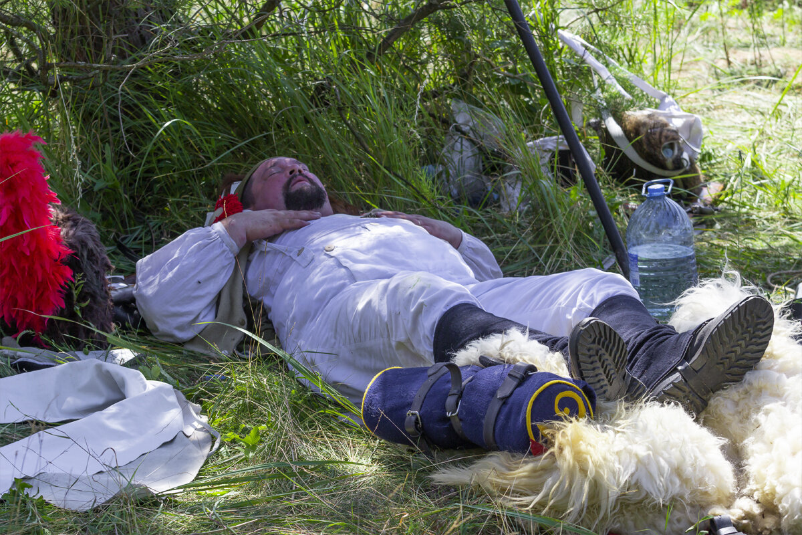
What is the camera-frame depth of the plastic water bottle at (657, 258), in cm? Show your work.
Edges: (653, 180), (667, 319)
Physical span parallel to the image plane ≈ 36.3 cm
Apparent span = √((667 − 653)² + (319 − 180)²) = 140 px
Focal length ≈ 3050 px
Depth = focal length × physical span ÷ apparent span = 3050 × 36.3 ÷ 140 = 790.8 cm
